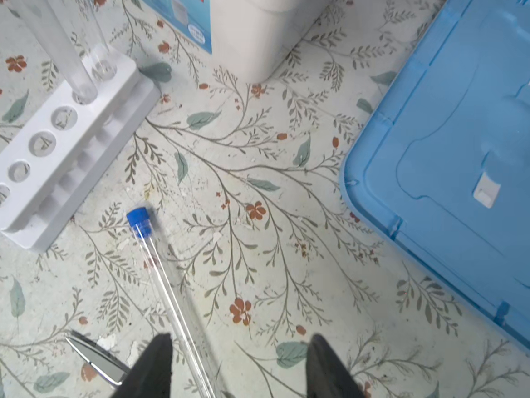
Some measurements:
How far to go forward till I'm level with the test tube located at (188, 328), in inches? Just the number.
3.8
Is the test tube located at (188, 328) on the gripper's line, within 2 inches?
No
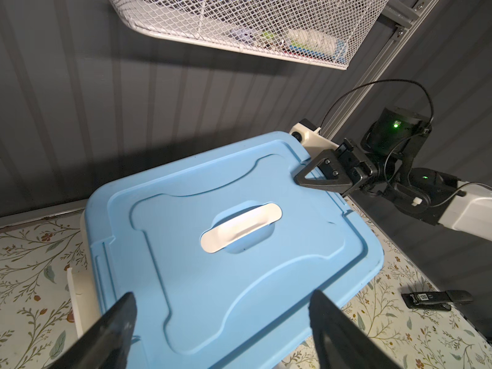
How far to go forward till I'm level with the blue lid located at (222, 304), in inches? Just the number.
3.0
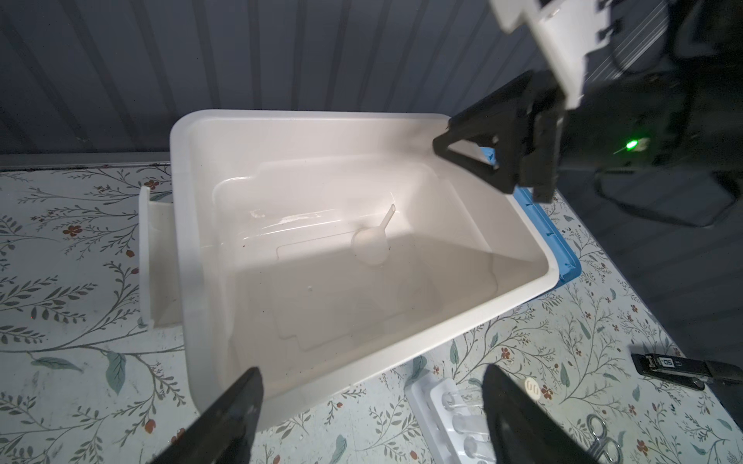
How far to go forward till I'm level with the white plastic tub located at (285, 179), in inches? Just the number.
9.6
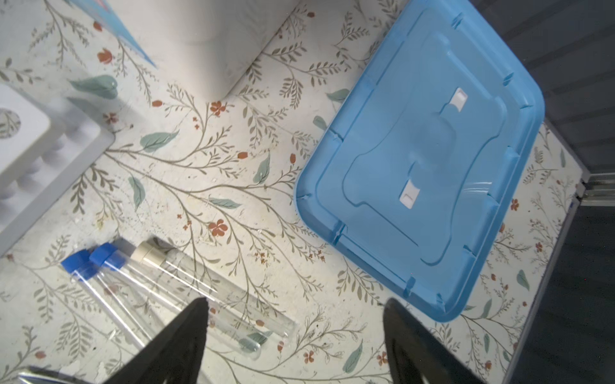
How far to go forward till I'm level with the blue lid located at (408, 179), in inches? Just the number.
6.5
